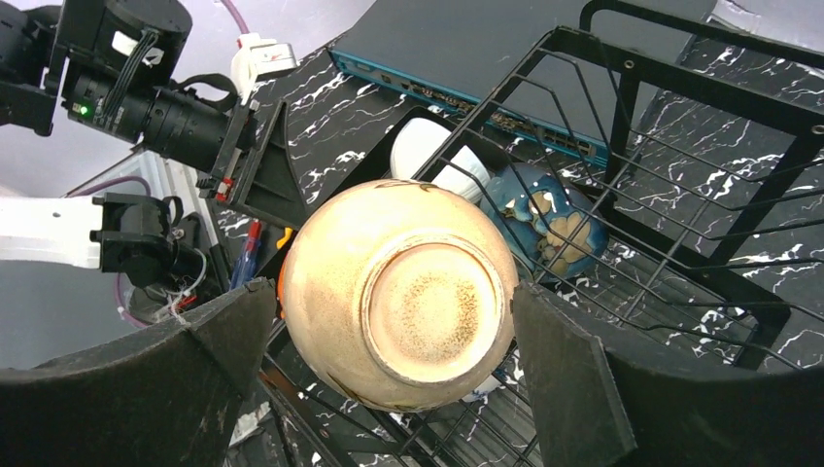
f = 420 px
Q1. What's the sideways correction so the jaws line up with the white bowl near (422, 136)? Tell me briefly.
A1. Looks like 2.0 cm to the right.

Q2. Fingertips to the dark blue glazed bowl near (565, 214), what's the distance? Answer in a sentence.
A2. The fingertips are 23.4 cm from the dark blue glazed bowl near (565, 214).

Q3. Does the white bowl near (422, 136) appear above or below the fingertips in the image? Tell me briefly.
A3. The white bowl near (422, 136) appears above the fingertips in the image.

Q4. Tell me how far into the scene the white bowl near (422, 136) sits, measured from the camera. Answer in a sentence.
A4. That's 40.4 cm.

